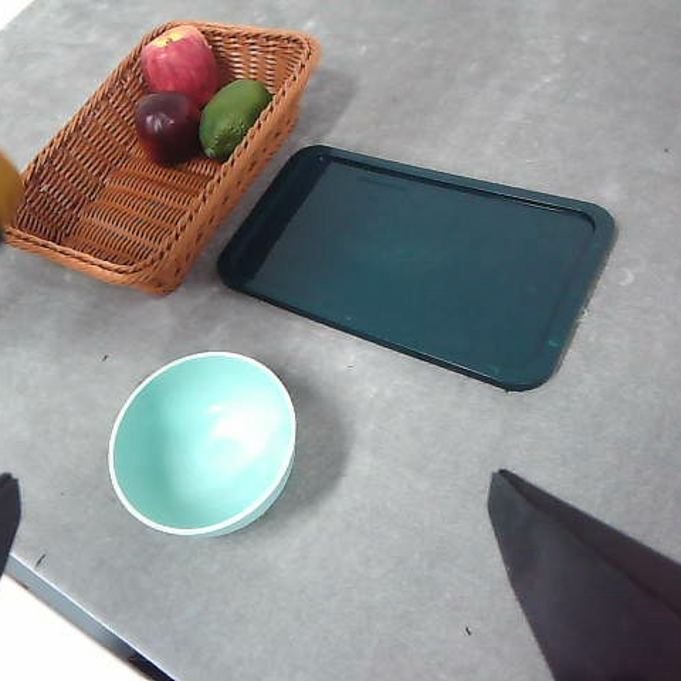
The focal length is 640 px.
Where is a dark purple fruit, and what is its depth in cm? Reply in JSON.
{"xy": [168, 124], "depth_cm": 55.5}
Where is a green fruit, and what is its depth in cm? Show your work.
Location: (236, 117)
Edge pixels: (203, 151), (255, 79)
Size in the image = √((255 − 203)² + (151 − 79)²) = 89 px
Physical size ≈ 7.7 cm
Distance from the camera = focal length × physical size / size in the image = 640 × 7.7 / 89 = 55.4 cm
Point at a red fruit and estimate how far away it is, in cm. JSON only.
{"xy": [182, 60], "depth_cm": 58.1}
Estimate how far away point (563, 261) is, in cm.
45.1
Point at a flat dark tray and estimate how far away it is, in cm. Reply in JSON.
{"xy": [420, 261], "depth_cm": 48.3}
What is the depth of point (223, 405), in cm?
45.0
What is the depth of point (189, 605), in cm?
39.5
